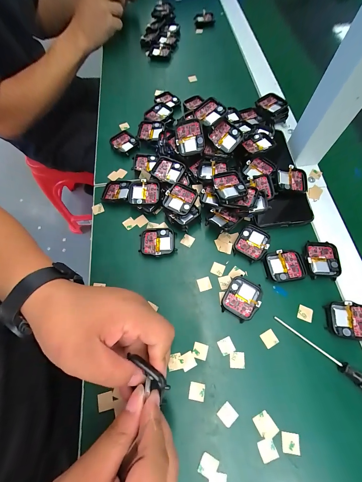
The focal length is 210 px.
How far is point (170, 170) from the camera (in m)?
0.288
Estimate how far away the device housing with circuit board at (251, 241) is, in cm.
26.7
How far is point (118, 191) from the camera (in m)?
0.297
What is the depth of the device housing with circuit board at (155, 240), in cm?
27.4
